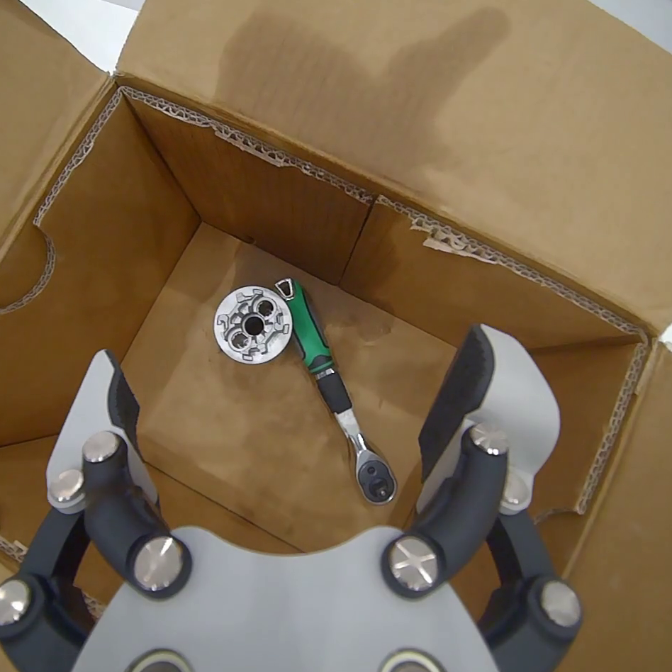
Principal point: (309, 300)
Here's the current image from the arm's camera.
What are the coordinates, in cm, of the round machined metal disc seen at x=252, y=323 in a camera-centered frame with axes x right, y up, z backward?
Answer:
(-3.6, -0.3, -26.2)
